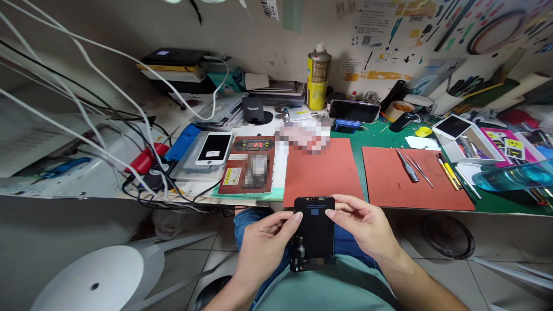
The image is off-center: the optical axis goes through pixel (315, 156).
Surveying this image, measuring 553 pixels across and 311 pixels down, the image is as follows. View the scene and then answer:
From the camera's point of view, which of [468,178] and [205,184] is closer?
[205,184]

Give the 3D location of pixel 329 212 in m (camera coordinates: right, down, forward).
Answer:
(0.024, 0.128, 0.235)

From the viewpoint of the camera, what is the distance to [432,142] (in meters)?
0.453

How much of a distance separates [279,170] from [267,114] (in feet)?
0.942

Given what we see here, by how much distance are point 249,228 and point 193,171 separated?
268 millimetres

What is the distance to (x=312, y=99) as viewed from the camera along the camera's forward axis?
472 mm

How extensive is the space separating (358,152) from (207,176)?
1.376 ft

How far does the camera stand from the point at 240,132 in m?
0.421

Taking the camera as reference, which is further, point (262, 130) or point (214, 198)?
point (262, 130)

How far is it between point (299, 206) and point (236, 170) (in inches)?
7.05

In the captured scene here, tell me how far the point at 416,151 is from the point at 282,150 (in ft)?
1.348

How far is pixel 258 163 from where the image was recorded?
0.316m

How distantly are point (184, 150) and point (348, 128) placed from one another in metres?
0.471

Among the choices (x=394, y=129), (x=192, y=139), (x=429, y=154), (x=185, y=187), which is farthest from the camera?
(x=394, y=129)

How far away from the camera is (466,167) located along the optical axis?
0.407 metres

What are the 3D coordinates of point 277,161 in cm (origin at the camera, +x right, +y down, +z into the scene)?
(-10.5, 2.0, 38.9)

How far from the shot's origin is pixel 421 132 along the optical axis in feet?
1.515

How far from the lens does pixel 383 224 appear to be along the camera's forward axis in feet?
0.680

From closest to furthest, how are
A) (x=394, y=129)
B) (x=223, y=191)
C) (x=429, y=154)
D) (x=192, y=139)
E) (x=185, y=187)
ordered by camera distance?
1. (x=223, y=191)
2. (x=185, y=187)
3. (x=192, y=139)
4. (x=429, y=154)
5. (x=394, y=129)

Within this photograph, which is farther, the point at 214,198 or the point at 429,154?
the point at 429,154

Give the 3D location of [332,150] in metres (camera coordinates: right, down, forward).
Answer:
(0.052, -0.021, 0.407)

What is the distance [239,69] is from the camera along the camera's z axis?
1.502 feet

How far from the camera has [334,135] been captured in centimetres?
44.0
